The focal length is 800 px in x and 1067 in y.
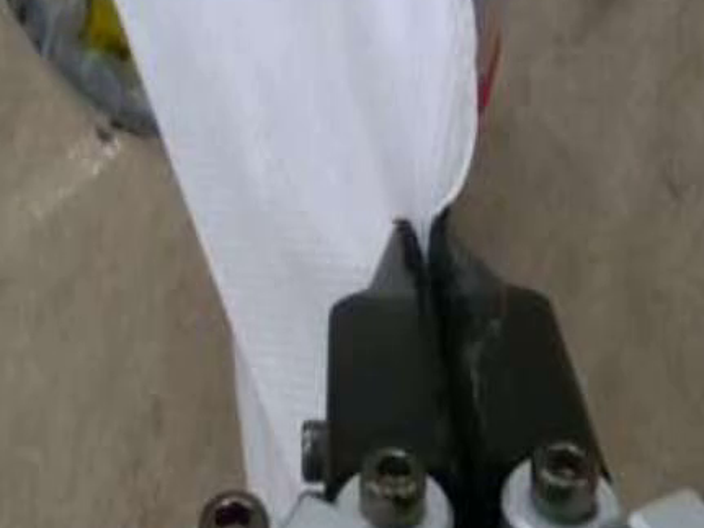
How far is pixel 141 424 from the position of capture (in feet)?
2.117

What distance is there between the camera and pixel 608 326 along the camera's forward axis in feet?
1.823

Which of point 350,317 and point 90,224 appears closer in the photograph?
point 350,317

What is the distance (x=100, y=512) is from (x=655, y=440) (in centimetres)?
42.0

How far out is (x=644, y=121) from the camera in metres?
0.592

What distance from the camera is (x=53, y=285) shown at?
71.4cm

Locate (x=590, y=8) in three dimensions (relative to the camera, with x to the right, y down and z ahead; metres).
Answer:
(0.190, -0.153, 0.634)

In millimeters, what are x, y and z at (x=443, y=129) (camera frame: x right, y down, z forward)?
(16, -18, 138)

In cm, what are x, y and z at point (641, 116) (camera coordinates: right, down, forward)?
(21.6, -8.3, 59.4)

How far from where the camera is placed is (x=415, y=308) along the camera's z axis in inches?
4.81

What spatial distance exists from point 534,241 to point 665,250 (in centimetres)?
9.1

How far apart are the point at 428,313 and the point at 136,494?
55.2 centimetres

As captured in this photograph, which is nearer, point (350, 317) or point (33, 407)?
point (350, 317)

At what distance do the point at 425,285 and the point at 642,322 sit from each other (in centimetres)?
46.4

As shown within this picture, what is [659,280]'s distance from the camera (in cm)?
55.5

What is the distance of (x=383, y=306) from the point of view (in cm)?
12.1

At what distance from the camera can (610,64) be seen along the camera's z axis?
0.615m

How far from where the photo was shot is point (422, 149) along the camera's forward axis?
5.53 inches

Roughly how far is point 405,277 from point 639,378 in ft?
1.494

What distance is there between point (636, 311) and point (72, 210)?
493mm
